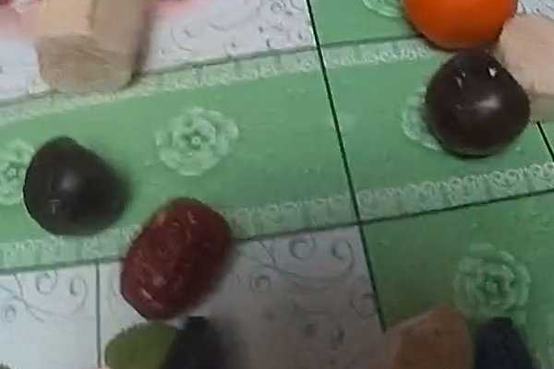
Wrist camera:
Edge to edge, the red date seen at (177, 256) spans 2.1 centimeters.
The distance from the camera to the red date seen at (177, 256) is 11.9 centimeters.
